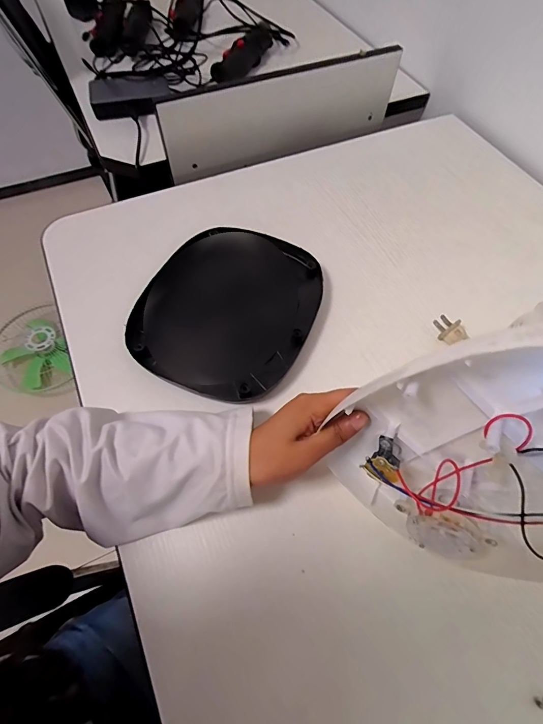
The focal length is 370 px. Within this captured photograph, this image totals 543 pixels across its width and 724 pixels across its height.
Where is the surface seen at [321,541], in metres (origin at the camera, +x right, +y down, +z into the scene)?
(0.043, 0.155, 0.323)

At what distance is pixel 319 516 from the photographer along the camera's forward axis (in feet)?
1.086

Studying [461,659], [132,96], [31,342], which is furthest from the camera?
[31,342]

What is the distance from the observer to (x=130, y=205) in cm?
52.9

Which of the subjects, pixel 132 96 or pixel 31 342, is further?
pixel 31 342

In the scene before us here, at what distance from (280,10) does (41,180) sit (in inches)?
43.41

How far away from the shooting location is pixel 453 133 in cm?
60.9

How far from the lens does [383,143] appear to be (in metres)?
0.585

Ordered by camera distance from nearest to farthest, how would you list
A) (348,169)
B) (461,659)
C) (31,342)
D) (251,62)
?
(461,659) → (348,169) → (251,62) → (31,342)

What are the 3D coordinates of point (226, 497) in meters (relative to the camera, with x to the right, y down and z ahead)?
(-0.036, 0.107, 0.295)

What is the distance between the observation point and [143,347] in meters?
0.385

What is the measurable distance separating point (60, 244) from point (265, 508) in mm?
462

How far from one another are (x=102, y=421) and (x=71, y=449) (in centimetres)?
3.6

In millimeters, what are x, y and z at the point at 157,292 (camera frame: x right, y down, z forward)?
(-130, -79, 424)

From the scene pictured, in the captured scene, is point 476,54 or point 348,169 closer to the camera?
point 348,169

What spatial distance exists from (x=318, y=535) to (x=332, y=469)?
61 mm

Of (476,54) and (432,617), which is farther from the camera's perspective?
(476,54)

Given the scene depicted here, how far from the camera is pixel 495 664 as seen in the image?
0.923 ft

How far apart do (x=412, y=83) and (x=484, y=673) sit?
32.51 inches

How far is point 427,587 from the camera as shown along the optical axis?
30.4cm

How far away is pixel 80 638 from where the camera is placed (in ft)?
1.464

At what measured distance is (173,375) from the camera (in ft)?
1.287

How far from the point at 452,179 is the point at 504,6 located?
0.316 meters
